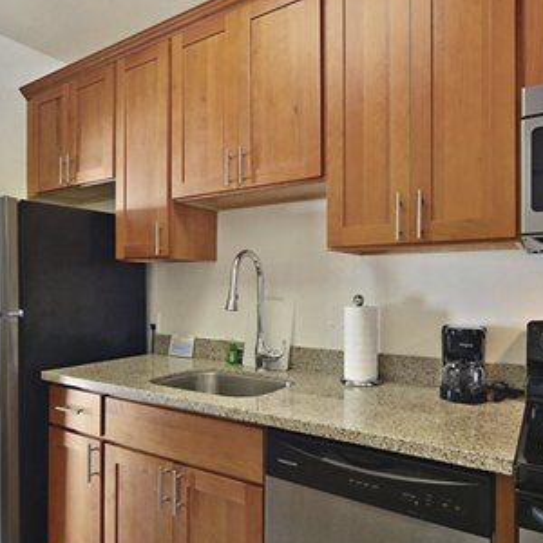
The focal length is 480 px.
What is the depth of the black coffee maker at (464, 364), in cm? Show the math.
Endpoints: (465, 326), (463, 403)
Physical size ≈ 25.4 cm
Size in pixels = √((465 − 463)² + (403 − 326)²) = 77 px
Depth = focal length × physical size / size in pixels = 480 × 25.4 / 77 = 158.3 cm
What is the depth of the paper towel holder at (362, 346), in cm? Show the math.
Endpoints: (361, 294), (360, 387)
Physical size ≈ 34.4 cm
Size in pixels = √((361 − 360)² + (387 − 294)²) = 93 px
Depth = focal length × physical size / size in pixels = 480 × 34.4 / 93 = 177.5 cm
